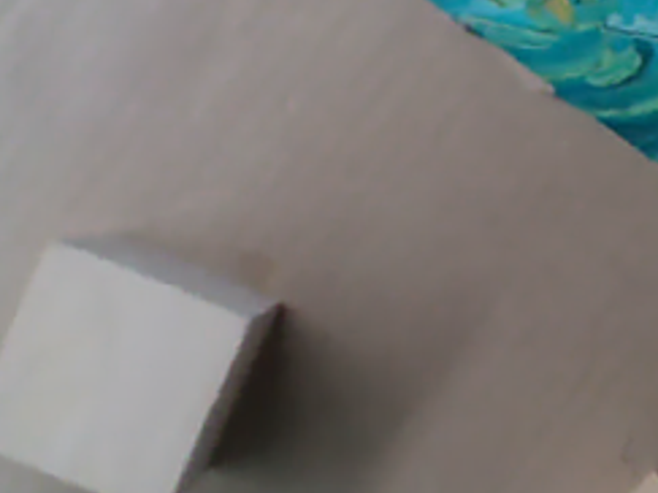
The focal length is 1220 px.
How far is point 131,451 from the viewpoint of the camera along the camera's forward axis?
349 millimetres

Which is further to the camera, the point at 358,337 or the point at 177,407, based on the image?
the point at 358,337

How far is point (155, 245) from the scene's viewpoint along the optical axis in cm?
40.7

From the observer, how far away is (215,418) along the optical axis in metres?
0.369

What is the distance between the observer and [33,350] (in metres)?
0.351

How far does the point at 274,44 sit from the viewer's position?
0.401 meters

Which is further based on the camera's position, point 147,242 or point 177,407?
point 147,242

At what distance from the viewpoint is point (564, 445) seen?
396mm

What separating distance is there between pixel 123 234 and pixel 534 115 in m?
0.139

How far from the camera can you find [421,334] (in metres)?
0.400

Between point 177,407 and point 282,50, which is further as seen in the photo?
point 282,50

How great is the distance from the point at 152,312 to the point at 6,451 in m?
0.055

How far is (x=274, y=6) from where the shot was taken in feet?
1.315

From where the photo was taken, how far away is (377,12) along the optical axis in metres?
0.398

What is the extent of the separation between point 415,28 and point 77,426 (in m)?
0.161

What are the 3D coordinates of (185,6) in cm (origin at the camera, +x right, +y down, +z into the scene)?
(-4.6, -7.7, 40.3)

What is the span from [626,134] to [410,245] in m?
0.081

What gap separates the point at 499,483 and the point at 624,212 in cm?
9.8

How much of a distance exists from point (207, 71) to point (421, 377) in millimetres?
121

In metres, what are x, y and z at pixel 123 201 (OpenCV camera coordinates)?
(-0.066, -0.014, 0.407)

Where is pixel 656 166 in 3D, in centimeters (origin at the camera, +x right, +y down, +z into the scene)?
(10.7, -2.6, 39.2)
